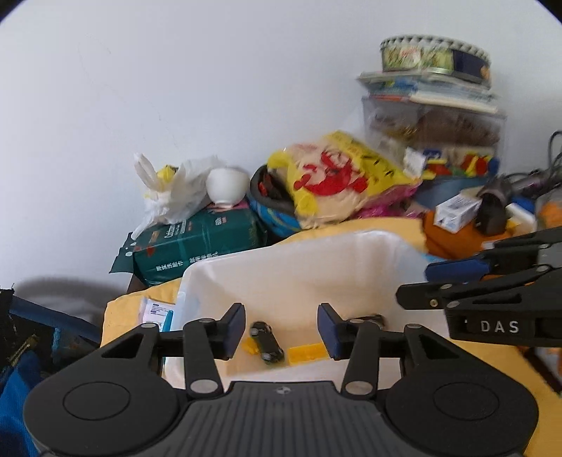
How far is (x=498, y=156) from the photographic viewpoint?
0.450 meters

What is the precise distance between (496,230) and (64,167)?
97.9cm

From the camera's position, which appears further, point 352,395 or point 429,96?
point 429,96

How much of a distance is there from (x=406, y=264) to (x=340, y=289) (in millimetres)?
107

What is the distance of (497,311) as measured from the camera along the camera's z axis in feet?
0.273

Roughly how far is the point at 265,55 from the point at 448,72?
0.403m

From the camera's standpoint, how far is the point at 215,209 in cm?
58.0

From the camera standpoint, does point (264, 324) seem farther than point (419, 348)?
Yes

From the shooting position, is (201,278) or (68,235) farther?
(68,235)

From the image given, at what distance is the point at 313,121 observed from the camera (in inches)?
23.94

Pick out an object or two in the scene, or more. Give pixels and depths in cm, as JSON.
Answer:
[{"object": "green package", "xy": [200, 246], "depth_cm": 49.6}, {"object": "white plastic bin", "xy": [302, 260], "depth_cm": 33.1}, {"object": "dark toy car", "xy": [267, 342], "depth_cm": 34.0}, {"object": "yellow cloth", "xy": [123, 313], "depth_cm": 38.5}, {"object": "round tin", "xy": [433, 57], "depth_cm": 31.5}, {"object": "white plastic bag", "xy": [175, 190], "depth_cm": 47.7}]

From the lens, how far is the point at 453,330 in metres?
0.111

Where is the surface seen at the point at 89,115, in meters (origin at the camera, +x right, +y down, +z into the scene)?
(-0.465, -0.326, 0.443)

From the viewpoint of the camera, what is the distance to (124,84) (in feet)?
1.435

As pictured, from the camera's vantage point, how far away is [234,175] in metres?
0.535

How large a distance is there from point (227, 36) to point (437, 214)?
23.11 inches

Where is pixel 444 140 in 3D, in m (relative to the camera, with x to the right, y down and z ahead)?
(0.364, -0.245, 0.465)

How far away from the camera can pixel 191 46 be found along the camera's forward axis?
437 millimetres
